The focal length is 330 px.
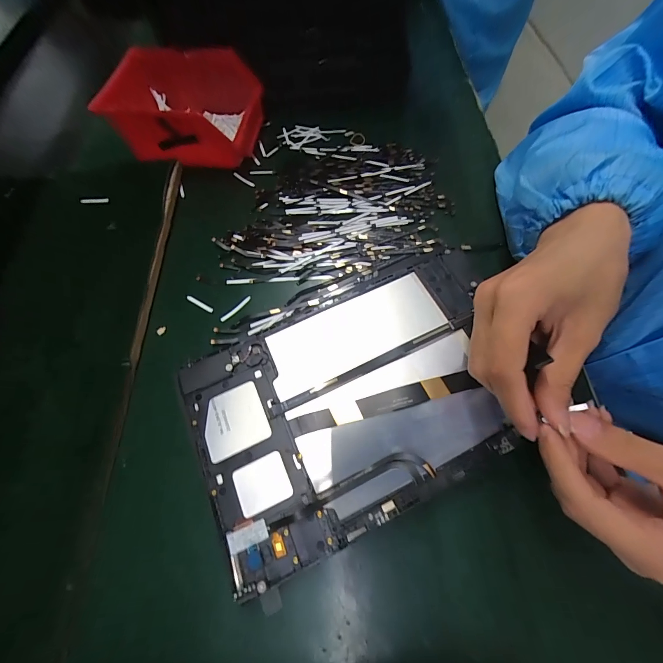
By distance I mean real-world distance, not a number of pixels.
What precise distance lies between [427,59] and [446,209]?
273 mm

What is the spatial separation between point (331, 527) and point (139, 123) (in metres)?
0.39

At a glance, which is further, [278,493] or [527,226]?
[527,226]

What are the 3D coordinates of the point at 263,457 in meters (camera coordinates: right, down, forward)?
(-0.044, 0.080, 0.217)

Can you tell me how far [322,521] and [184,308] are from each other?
208 millimetres

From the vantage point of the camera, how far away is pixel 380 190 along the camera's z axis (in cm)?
33.3

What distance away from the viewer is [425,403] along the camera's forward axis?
0.22 metres

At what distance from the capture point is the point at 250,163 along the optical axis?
0.37m

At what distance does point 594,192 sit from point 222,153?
0.33 metres

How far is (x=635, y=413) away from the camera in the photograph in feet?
0.82

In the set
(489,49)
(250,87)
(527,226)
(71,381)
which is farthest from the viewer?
(489,49)

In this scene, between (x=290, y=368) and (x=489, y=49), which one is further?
(x=489, y=49)

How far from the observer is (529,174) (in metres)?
0.23

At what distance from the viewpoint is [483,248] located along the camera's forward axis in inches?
11.75

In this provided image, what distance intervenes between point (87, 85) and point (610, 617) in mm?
1330

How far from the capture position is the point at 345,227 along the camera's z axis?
0.32m

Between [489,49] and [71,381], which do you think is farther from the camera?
[489,49]

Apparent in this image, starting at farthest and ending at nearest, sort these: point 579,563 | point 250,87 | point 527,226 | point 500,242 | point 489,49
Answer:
point 489,49 > point 250,87 > point 500,242 > point 527,226 > point 579,563

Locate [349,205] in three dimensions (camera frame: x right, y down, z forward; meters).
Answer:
(0.019, -0.129, 0.330)

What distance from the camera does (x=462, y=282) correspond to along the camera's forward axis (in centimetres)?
25.5

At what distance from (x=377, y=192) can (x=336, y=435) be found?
0.24 m

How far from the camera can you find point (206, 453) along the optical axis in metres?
0.22

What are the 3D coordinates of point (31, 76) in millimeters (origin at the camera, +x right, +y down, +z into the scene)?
(-730, -621, 789)
